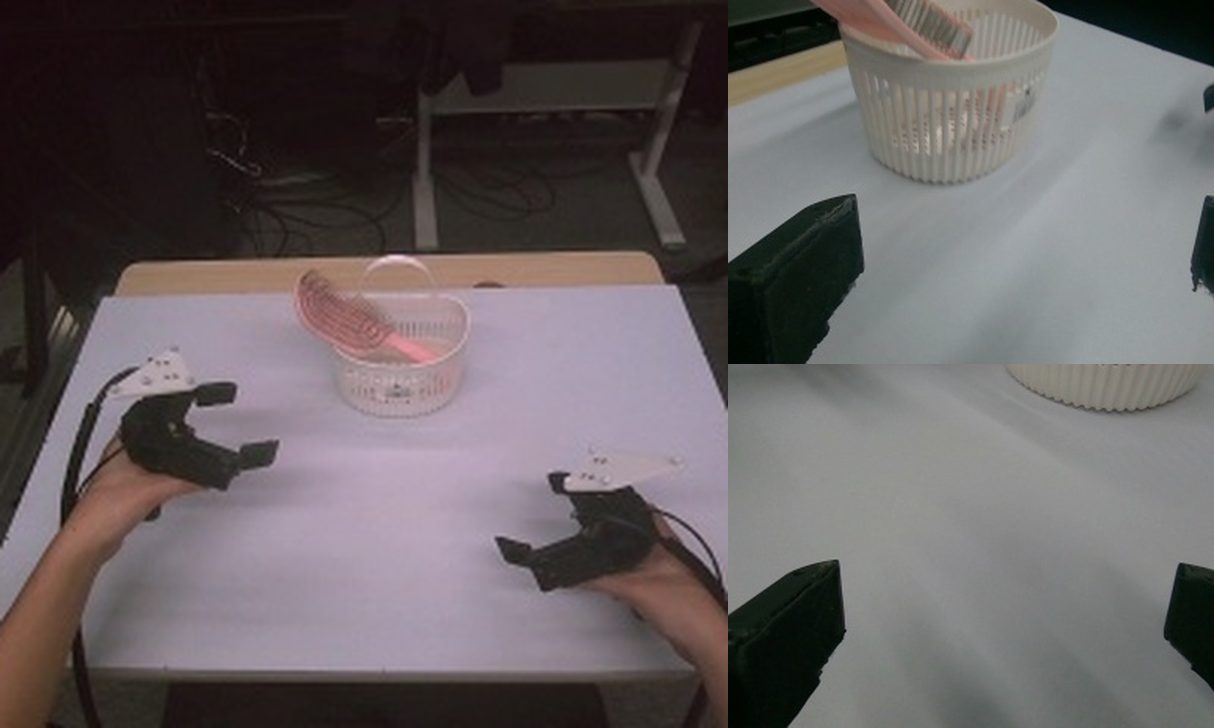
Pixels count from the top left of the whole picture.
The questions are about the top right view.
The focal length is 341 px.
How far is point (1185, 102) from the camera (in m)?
0.40
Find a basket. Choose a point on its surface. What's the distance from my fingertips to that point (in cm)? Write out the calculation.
Where the fingertips would meet: pixel (1026, 206), depth ≈ 11.4 cm
Basket: pixel (947, 115), depth ≈ 21.2 cm
Forward = object depth − fingertip depth = 21.2 − 11.4 = 9.8 cm
Right of the fingertips ≈ -4.1 cm
Down from the fingertips ≈ -5.1 cm
Total distance = √(forward² + right² + down²) = √(9.8² + (-4.1)² + (-5.1)²) = 11.8 cm
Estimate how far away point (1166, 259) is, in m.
0.24
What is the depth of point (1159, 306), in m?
0.21
